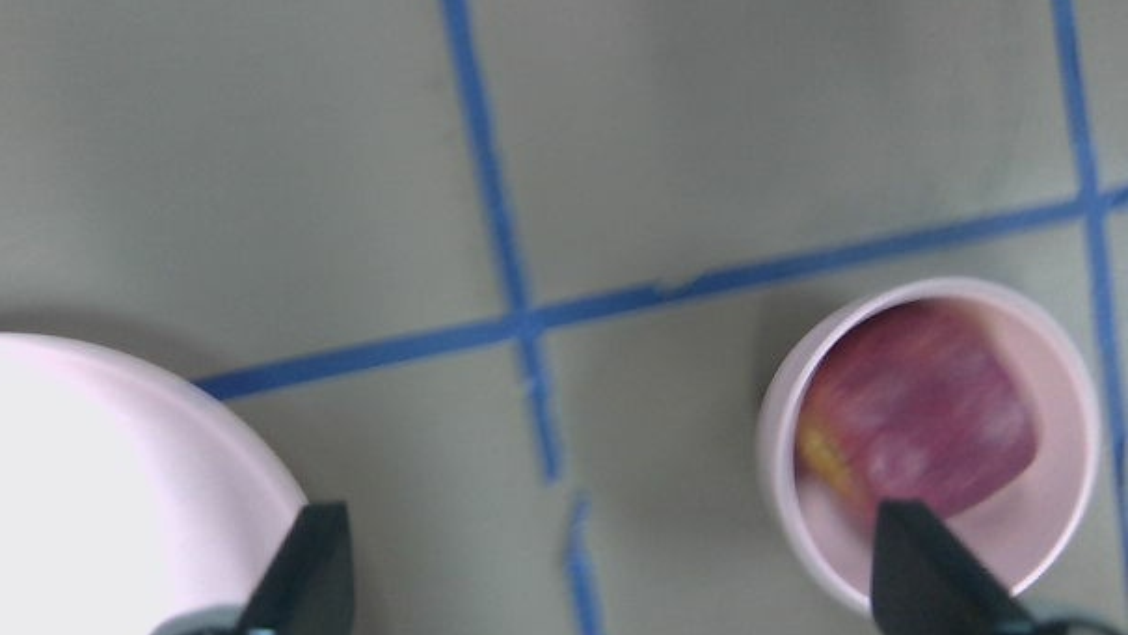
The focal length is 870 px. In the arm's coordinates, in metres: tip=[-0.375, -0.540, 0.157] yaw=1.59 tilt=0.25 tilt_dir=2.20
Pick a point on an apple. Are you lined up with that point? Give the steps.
Apple: at (914, 412)
Where the gripper would land: (499, 398)
Offset right in the picture ≈ 0.127 m
Offset up in the picture ≈ 0.000 m
Picture right, in the arm's axes = (cos(yaw), sin(yaw)) = (cos(1.59), sin(1.59)) = (-0.019, 1.000)
Picture up, in the arm's axes = (-sin(yaw), cos(yaw)) = (-1.000, -0.019)
Move = offset right × picture right + offset up × picture up = 0.127 × (-0.019, 1.000) + 0.000 × (-1.000, -0.019) = (-0.002, 0.127) m
New position = tip + move = (-0.375, -0.540) + (-0.002, 0.127) = (-0.377, -0.413) m
Distance to move = √((-0.002)² + 0.127²) = 0.127 m
Lined up (within 0.02 m)? 0.127 ≥ 0.02, so no
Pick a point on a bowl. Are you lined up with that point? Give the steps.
Bowl: at (1019, 529)
Where the gripper would land: (499, 398)
Offset right in the picture ≈ 0.183 m
Offset up in the picture ≈ -0.049 m
Picture right, in the arm's axes = (cos(yaw), sin(yaw)) = (cos(1.59), sin(1.59)) = (-0.019, 1.000)
Picture up, in the arm's axes = (-sin(yaw), cos(yaw)) = (-1.000, -0.019)
Move = offset right × picture right + offset up × picture up = 0.183 × (-0.019, 1.000) + (-0.049) × (-1.000, -0.019) = (0.046, 0.184) m
New position = tip + move = (-0.375, -0.540) + (0.046, 0.184) = (-0.329, -0.356) m
Distance to move = √(0.046² + 0.184²) = 0.190 m
Lined up (within 0.02 m)? 0.190 ≥ 0.02, so no
